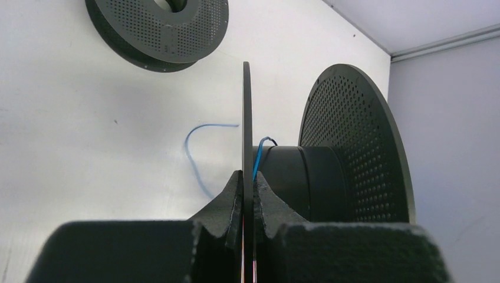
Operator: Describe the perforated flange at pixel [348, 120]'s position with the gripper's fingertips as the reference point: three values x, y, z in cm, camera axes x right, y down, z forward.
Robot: (6.5, -3.5, 2.2)
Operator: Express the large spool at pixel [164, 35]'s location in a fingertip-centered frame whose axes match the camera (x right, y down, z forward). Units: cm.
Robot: (-12.4, -17.2, 20.7)
